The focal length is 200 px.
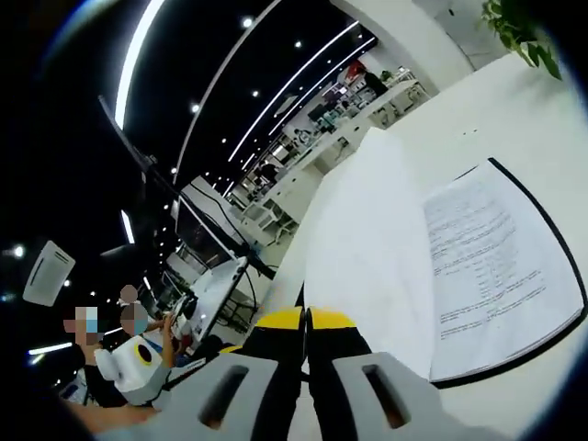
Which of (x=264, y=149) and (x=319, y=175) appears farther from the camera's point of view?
(x=264, y=149)

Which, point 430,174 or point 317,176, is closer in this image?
point 430,174

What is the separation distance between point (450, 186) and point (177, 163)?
4.276 metres

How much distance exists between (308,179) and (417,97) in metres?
3.646

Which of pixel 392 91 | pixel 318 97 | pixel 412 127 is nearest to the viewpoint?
pixel 412 127

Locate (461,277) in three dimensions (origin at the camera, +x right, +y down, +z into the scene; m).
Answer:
(0.181, 0.060, 0.158)

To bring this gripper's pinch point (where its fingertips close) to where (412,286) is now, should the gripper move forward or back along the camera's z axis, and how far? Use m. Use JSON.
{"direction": "forward", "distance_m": 0.090}

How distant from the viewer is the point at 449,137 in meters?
0.359

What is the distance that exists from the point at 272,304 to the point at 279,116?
6363 millimetres

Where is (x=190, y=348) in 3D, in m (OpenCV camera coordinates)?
(-0.988, 1.097, 1.255)

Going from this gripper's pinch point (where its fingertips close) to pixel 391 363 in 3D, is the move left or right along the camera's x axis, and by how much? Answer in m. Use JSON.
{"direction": "right", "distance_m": 0.029}

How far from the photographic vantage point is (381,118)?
385.2 cm

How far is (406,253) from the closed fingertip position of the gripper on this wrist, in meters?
0.207

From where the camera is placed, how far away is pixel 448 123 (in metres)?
0.398

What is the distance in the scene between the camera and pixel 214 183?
5002 mm

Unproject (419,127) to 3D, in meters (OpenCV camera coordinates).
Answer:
(0.435, -0.364, 0.556)

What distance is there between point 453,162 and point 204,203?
491.8 cm

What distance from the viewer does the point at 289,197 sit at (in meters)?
2.840

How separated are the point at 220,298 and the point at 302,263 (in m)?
0.245

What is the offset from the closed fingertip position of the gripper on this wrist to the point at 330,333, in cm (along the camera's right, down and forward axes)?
(0.9, -1.1, -4.4)

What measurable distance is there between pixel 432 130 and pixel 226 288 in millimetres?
770

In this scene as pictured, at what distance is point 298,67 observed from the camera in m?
3.687

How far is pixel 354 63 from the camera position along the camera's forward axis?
4.618 metres

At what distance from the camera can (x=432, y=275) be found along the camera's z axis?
198 mm

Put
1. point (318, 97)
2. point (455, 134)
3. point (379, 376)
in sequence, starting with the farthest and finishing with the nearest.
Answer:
point (318, 97) → point (455, 134) → point (379, 376)

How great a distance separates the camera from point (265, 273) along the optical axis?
703mm
